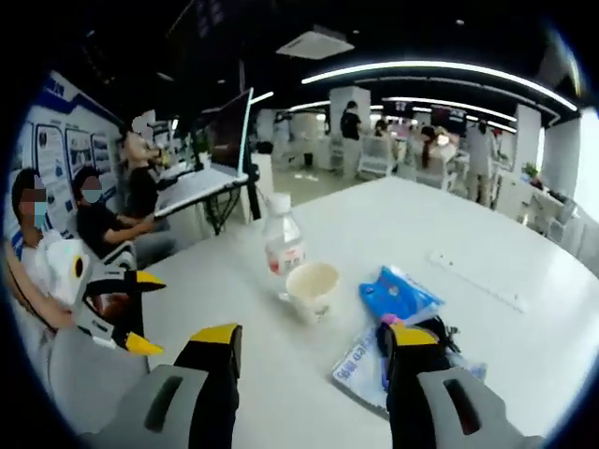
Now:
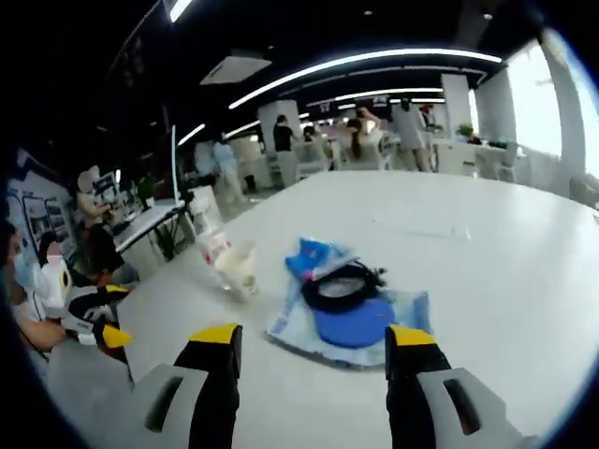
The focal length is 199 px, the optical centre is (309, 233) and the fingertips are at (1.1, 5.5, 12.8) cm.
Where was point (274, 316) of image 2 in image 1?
[343, 357]
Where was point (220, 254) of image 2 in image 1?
[293, 269]
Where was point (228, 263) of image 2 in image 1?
[303, 285]
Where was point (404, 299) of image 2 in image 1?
[471, 369]
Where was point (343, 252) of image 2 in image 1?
[427, 300]
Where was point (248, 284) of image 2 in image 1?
[320, 313]
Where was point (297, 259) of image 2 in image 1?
[373, 290]
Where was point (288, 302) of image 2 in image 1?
[361, 345]
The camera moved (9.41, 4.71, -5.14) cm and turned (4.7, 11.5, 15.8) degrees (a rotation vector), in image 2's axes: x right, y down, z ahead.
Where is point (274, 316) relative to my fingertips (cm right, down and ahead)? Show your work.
In image 1: (343, 357)
Lens distortion: too large to triangulate
Depth: about 28.0 cm
Right of the camera: about -5.2 cm
Down from the camera: about 12.6 cm
From the fingertips = (right, down, depth) - fingertips = (-5.2, 12.6, 28.0) - (1.1, 5.5, 12.8) = (-6.3, 7.1, 15.2) cm
Would closing now pinch that exact spot? no
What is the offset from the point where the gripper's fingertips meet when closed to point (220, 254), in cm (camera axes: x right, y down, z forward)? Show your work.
In image 1: (293, 269)
Lens distortion: too large to triangulate
Depth: about 31.2 cm
Right of the camera: about -15.1 cm
Down from the camera: about 3.6 cm
From the fingertips = (right, down, depth) - fingertips = (-15.1, 3.6, 31.2) - (1.1, 5.5, 12.8) = (-16.2, -1.9, 18.4) cm
Would closing now pinch that exact spot? no
